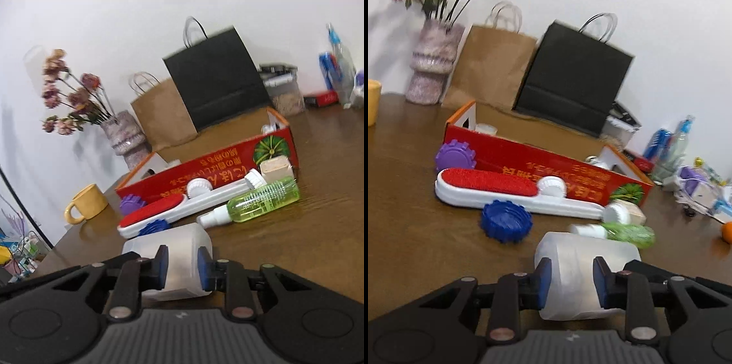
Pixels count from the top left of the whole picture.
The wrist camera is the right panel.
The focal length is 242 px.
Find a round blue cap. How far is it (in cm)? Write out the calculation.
Location: (505, 222)
Endpoints: (482, 211), (529, 232)
Apparent size = sqrt((529 - 482)**2 + (232 - 211)**2) = 51 px
Actual size ~ 5.3 cm
Distance from the camera = focal length * actual size / apparent size = 242 * 5.3 / 51 = 25.1 cm
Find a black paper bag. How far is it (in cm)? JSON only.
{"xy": [575, 82], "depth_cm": 59.8}
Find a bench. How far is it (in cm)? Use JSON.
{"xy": [381, 215], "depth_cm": 18.6}
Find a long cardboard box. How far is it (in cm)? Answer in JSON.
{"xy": [542, 169], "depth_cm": 32.5}
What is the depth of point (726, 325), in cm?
5.5
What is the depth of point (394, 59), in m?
0.51
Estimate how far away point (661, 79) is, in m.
0.74
